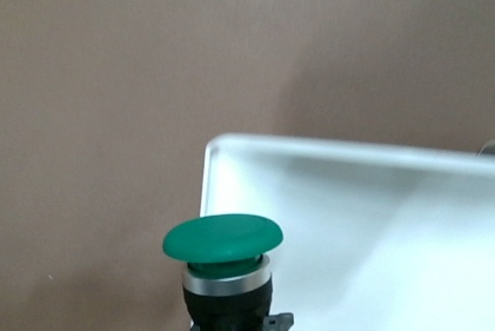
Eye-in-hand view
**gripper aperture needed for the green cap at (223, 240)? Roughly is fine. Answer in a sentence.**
A gripper closing on the green cap at (223, 240) needs an opening of about 37mm.

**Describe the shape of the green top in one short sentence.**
It is round and slightly domed, like a mushroom cap.

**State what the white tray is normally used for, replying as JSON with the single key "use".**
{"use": "holding or carrying items"}

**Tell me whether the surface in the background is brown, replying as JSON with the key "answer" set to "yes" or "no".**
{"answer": "yes"}

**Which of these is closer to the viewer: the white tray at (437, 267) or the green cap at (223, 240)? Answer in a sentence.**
Between the green cap at (223, 240) and the white tray at (437, 267), the nearer to the camera turns out to be the green cap.

